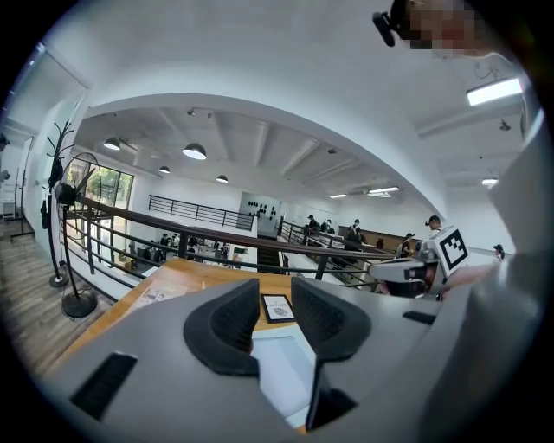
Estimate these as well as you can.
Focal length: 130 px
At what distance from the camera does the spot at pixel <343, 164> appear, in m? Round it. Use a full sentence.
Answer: The spot at pixel <343, 164> has a depth from the camera of 4.13 m.
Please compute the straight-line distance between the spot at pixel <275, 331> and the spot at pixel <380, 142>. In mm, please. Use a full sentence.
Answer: A straight line from the spot at pixel <275, 331> to the spot at pixel <380, 142> would be 2148 mm long.
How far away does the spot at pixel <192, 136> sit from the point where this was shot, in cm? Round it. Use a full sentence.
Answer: Relative to the camera, the spot at pixel <192, 136> sits at a depth of 388 cm.
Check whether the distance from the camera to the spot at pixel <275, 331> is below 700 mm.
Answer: Yes
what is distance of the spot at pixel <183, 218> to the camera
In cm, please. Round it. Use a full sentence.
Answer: The spot at pixel <183, 218> is at a depth of 590 cm.
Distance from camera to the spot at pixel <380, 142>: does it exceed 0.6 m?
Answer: Yes
